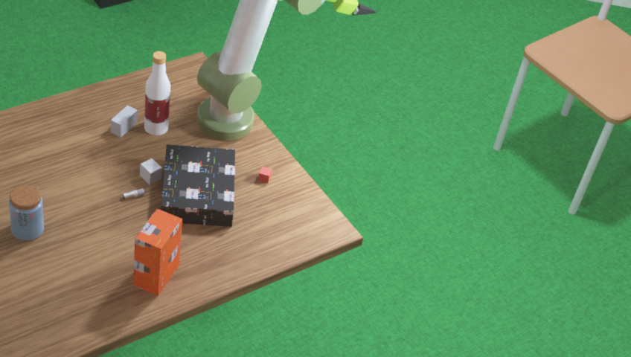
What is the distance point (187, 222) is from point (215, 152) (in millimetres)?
204

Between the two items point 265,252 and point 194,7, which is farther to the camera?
point 194,7

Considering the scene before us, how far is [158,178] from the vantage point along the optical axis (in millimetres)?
2636

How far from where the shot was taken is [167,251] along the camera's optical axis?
7.660 feet

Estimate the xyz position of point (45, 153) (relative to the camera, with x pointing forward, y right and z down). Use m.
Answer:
(2.657, -0.652, -0.060)

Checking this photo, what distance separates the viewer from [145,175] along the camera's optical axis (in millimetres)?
2623

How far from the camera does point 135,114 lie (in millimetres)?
2753

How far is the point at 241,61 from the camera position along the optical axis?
2.65 metres

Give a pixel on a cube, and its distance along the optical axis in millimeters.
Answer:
(265,175), 2671 millimeters

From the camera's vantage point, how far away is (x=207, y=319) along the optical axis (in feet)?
10.97

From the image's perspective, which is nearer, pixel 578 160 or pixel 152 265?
pixel 152 265

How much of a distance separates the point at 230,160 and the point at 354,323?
963mm

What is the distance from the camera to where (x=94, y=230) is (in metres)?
2.50

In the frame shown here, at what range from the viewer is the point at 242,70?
8.765 ft

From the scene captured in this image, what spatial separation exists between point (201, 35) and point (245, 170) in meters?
1.73

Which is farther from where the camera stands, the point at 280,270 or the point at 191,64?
the point at 191,64

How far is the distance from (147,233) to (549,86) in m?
2.50

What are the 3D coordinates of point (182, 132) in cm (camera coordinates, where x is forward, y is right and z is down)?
(277.5, -33.4, -11.5)
